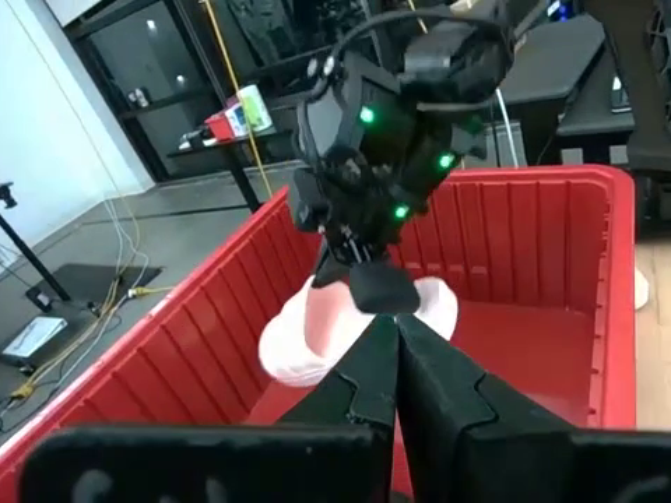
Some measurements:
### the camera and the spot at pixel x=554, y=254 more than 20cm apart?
yes

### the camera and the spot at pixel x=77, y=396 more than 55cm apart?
no

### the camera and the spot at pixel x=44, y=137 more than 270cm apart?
yes

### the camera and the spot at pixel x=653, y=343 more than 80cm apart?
no

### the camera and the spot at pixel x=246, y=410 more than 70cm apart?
no

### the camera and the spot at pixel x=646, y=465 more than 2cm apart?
yes

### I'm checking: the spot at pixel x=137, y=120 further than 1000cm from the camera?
no

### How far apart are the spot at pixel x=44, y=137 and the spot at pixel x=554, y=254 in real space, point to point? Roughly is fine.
I'd say 544cm.

